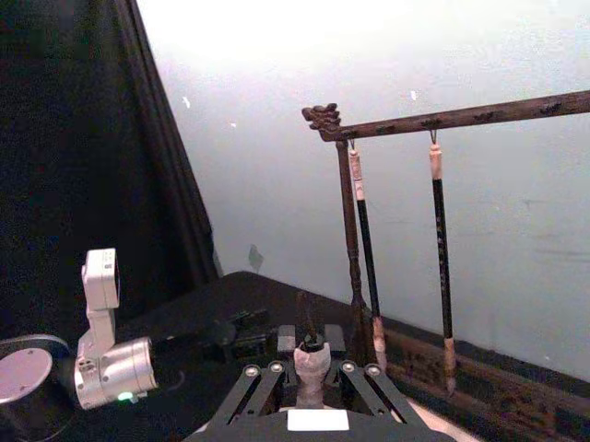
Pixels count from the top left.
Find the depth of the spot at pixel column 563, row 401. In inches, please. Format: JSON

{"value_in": 11.4}

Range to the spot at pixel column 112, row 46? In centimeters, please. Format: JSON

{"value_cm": 89.2}

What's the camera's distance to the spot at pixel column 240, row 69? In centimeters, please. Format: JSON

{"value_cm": 71.3}

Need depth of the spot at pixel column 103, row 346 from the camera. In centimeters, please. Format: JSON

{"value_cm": 35.1}

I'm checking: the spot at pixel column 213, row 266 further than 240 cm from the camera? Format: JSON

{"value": false}

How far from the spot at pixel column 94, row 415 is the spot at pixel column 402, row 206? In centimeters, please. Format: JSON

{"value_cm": 55.0}

